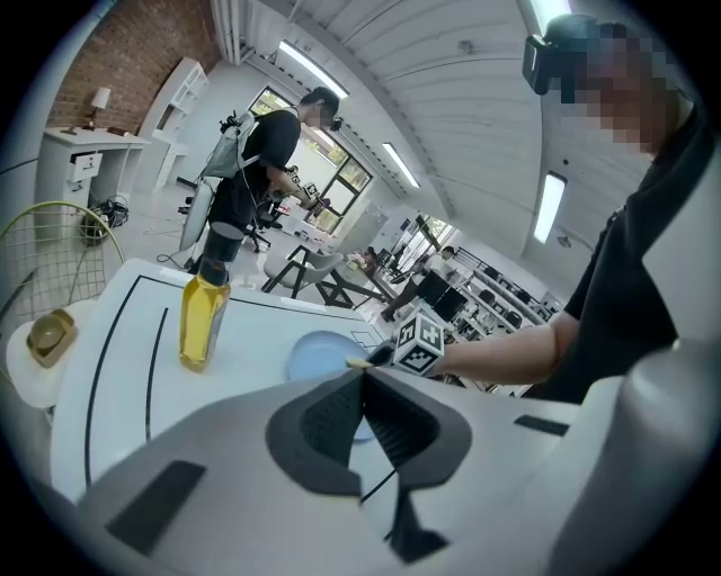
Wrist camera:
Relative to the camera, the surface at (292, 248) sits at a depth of 309.9 centimetres.
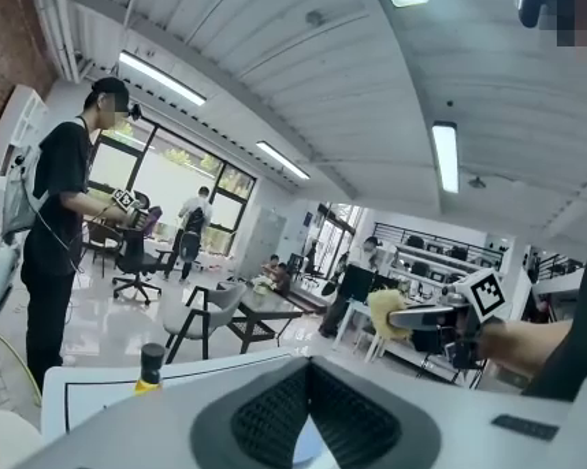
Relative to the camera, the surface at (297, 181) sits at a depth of 501.3 centimetres.
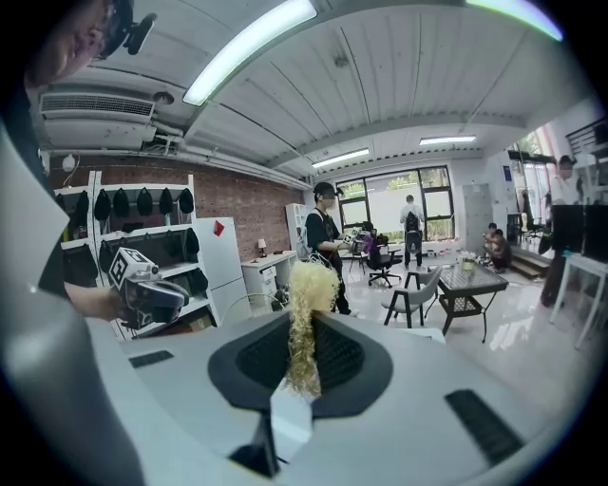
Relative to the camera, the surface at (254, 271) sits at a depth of 228.6 centimetres.
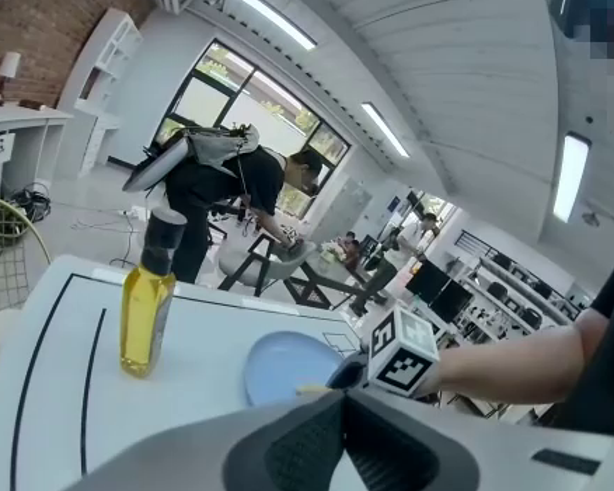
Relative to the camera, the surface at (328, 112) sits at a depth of 411.3 centimetres.
